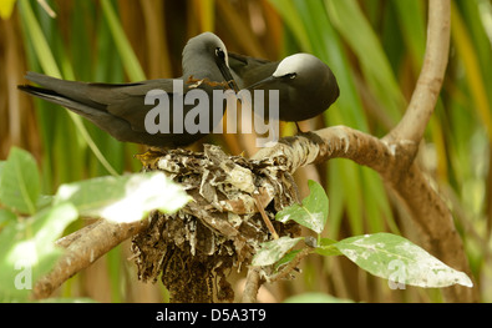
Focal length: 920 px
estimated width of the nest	19.8 cm
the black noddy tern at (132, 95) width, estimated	9.3 cm
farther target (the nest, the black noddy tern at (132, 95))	The black noddy tern
